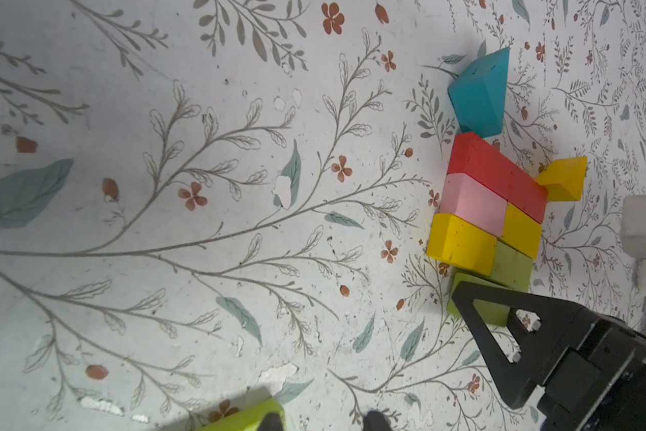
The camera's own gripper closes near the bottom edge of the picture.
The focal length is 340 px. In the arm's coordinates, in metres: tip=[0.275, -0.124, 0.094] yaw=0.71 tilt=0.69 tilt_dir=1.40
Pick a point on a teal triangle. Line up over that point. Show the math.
Teal triangle: pixel (478, 91)
Spot straight below the gripper: (231, 335)
Gap right in the picture ≈ 0.165 m
Gap up in the picture ≈ 0.135 m
Picture right, in the arm's axes = (cos(yaw), sin(yaw)) = (cos(0.71), sin(0.71)) = (0.758, 0.652)
Picture up, in the arm's axes = (-sin(yaw), cos(yaw)) = (-0.652, 0.758)
Move = gap right * picture right + gap up * picture up = 0.165 * (0.758, 0.652) + 0.135 * (-0.652, 0.758) = (0.037, 0.210) m
Goal = tip + move = (0.275, -0.124) + (0.037, 0.210) = (0.312, 0.086) m
Distance to move = sqrt(0.037^2 + 0.210^2) = 0.213 m
Lined up before moving (within 0.02 m)? 0.213 >= 0.02, so no
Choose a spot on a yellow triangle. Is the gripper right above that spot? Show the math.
Yellow triangle: pixel (564, 179)
Spot straight below the gripper: (231, 335)
Gap right in the picture ≈ 0.288 m
Gap up in the picture ≈ 0.086 m
Picture right, in the arm's axes = (cos(yaw), sin(yaw)) = (cos(0.71), sin(0.71)) = (0.758, 0.652)
Picture up, in the arm's axes = (-sin(yaw), cos(yaw)) = (-0.652, 0.758)
Move = gap right * picture right + gap up * picture up = 0.288 * (0.758, 0.652) + 0.086 * (-0.652, 0.758) = (0.162, 0.253) m
Goal = tip + move = (0.275, -0.124) + (0.162, 0.253) = (0.437, 0.129) m
Distance to move = sqrt(0.162^2 + 0.253^2) = 0.300 m
Lined up (within 0.02 m)? 0.300 >= 0.02, so no
